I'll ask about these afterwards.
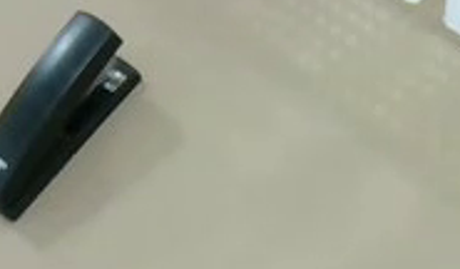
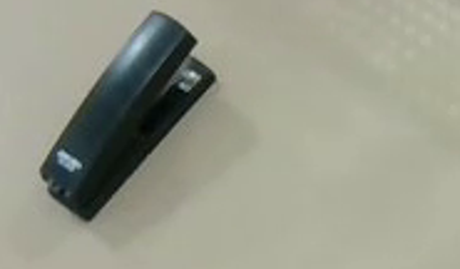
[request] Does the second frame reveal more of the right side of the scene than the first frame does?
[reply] no
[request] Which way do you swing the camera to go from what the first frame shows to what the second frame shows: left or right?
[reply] left
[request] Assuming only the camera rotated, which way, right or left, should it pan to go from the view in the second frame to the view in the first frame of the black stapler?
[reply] right
